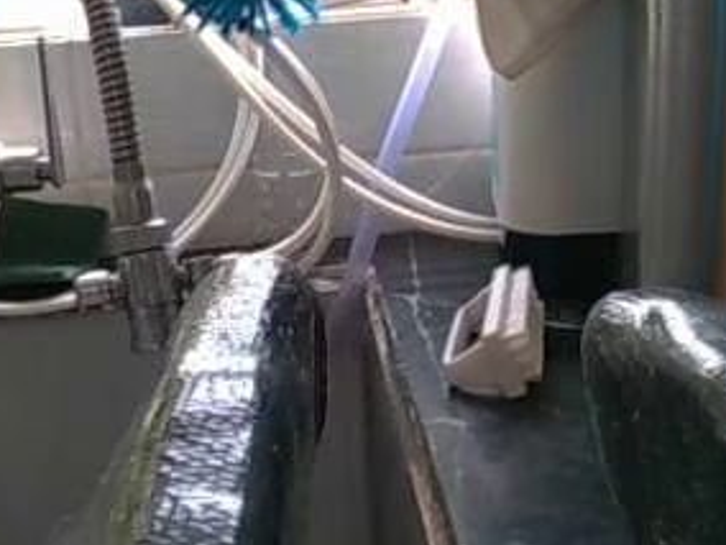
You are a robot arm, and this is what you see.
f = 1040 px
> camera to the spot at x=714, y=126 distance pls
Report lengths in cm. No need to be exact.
Roughly 35 cm.
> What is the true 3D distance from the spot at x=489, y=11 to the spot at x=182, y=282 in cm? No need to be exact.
About 17 cm, straight-line.
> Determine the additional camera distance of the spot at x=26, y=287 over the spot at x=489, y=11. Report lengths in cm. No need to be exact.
10 cm farther.
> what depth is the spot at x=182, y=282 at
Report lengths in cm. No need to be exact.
Estimated at 43 cm.
